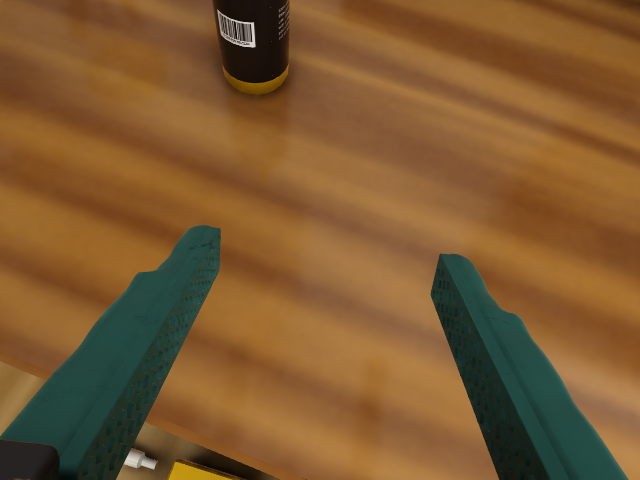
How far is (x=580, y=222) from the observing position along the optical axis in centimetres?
26.7

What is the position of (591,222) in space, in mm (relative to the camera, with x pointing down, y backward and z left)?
(-10, -267, -151)

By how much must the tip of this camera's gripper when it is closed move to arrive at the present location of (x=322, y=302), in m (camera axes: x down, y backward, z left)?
(0.023, -0.069, 0.002)

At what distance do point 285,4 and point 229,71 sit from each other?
5.3cm

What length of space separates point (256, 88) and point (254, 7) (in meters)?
0.055

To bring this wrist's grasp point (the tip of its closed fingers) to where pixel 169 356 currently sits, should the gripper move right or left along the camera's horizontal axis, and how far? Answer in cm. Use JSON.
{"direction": "left", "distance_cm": 3.9}

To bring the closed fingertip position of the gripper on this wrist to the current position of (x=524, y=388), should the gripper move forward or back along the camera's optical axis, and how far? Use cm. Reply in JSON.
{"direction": "back", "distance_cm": 6.7}

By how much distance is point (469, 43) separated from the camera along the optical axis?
32.2 centimetres

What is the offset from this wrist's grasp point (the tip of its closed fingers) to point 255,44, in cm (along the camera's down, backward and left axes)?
(-11.1, -8.6, 3.7)

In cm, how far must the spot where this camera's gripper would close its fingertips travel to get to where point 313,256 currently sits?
7.9

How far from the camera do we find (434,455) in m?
0.210

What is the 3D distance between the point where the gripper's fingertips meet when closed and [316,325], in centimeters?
7.2

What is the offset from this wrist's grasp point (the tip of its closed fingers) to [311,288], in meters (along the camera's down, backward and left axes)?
(0.017, -0.071, 0.007)

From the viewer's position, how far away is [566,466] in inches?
3.23

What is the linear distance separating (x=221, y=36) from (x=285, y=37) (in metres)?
0.034

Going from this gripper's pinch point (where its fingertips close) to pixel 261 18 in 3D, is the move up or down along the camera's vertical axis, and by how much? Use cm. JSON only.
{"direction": "up", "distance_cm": 11.8}

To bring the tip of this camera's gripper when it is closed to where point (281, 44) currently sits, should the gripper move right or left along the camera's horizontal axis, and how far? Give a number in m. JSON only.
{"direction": "left", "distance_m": 0.024}

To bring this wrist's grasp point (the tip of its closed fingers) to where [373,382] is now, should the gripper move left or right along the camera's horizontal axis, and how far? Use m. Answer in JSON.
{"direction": "right", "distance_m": 0.022}

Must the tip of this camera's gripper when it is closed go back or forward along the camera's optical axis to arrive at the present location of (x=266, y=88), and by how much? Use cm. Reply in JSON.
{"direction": "forward", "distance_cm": 11.7}

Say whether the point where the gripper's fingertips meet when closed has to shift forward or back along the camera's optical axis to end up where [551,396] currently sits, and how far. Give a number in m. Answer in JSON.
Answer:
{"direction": "back", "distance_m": 0.069}
